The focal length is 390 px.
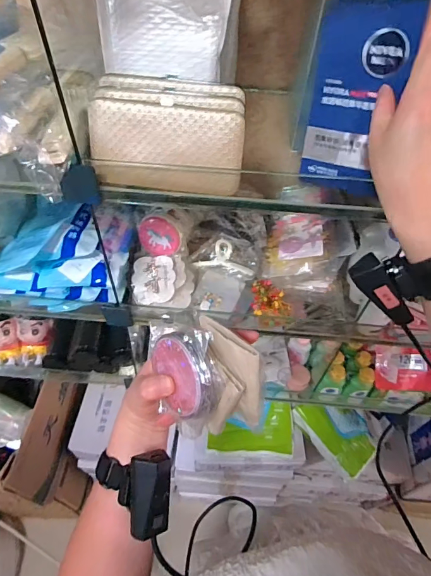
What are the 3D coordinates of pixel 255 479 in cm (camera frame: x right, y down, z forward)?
(11.0, 52.3, 105.4)

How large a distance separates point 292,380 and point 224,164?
0.56 m

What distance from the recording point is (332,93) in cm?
36.9

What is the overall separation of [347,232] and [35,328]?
2.064 ft

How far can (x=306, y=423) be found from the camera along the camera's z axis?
0.95 meters

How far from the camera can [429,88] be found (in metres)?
0.29

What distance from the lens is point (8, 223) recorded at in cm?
62.7

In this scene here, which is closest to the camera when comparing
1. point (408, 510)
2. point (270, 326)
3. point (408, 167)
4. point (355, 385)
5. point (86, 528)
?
point (408, 167)

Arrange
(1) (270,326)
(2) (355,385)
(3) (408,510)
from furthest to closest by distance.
(3) (408,510), (2) (355,385), (1) (270,326)

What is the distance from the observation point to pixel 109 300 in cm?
59.7

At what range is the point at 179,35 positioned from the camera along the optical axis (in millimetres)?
385

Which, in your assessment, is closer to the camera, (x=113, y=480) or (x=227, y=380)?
(x=227, y=380)

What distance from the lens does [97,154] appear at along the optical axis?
15.37 inches

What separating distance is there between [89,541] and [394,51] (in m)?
0.51

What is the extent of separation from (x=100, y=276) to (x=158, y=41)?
313 mm

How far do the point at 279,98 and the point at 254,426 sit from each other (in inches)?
18.60

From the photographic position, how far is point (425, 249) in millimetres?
312

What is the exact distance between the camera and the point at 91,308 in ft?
1.97

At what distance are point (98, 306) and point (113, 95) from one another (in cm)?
31.3

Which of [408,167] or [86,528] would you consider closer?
[408,167]

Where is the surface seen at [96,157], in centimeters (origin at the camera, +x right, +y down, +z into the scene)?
(-12.1, -13.2, 39.2)

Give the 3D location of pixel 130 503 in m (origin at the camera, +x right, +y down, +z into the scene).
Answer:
(-0.076, 0.193, 0.345)
